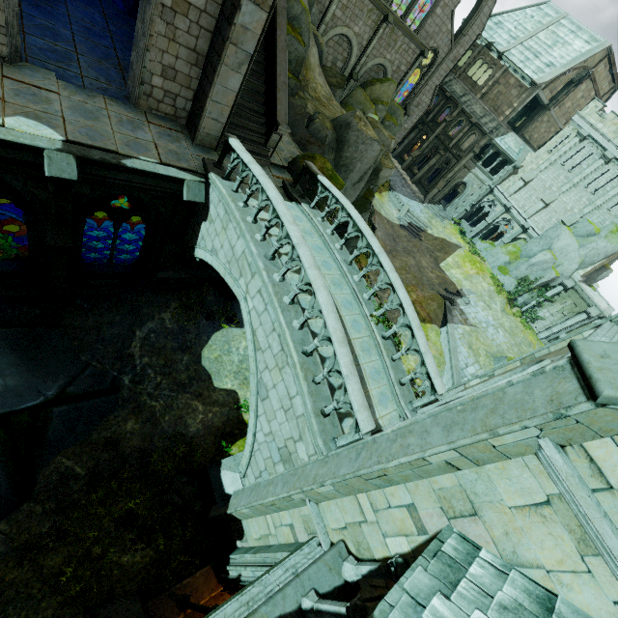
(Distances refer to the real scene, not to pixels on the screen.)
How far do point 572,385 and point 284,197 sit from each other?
1056 cm

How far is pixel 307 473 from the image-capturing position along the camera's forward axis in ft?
20.4

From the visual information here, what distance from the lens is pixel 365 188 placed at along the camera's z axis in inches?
761

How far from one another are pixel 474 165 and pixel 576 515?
4208cm

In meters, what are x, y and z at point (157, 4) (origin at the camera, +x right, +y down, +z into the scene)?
(-3.86, -7.79, 7.90)

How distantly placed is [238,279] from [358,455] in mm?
5657

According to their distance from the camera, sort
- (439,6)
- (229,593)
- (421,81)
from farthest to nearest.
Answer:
(421,81) > (439,6) > (229,593)

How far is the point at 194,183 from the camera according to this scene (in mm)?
9406

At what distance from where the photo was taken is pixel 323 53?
21.0 metres

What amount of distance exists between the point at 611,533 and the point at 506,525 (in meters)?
1.08

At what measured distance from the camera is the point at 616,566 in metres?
3.02

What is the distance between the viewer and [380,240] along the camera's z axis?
2856cm

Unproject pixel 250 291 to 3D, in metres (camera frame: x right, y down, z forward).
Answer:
(-1.58, -0.48, 8.36)

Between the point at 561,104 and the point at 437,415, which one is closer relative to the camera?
the point at 437,415

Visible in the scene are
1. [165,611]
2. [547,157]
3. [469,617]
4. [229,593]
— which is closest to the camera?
[469,617]

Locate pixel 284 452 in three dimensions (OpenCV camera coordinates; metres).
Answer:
(-0.61, 3.53, 7.62)

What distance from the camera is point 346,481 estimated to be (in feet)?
17.4

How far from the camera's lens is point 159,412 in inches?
440

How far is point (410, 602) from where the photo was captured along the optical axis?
329 centimetres

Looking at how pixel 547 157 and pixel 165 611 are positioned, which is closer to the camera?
pixel 165 611

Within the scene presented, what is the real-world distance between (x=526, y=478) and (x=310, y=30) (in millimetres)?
20851

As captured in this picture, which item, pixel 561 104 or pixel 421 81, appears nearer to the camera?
pixel 421 81

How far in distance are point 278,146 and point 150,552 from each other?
1507 centimetres
